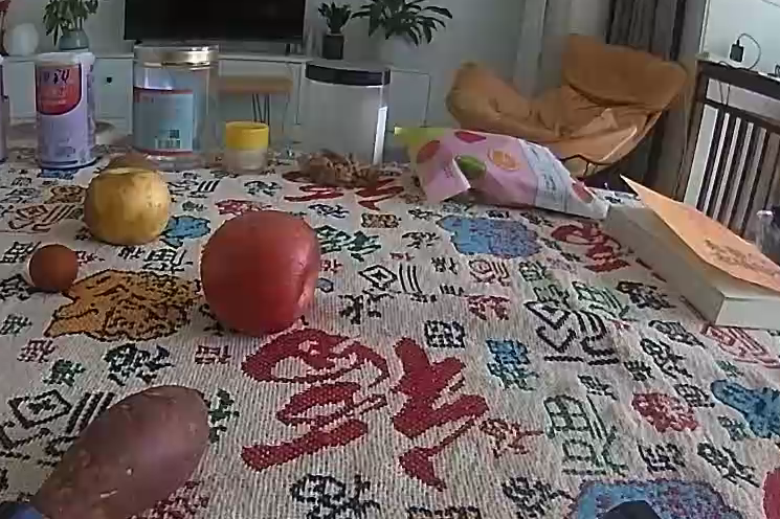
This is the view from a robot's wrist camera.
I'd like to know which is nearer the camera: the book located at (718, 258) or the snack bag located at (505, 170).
It looks like the book is nearer.
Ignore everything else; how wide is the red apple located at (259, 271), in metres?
Something like 0.063 metres.
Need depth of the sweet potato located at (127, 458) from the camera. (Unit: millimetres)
I'd estimate 213 millimetres.
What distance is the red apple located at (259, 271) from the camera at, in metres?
It's about 0.332 metres away.
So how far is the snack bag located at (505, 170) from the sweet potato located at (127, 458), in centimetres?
About 48.6 centimetres, straight-line.
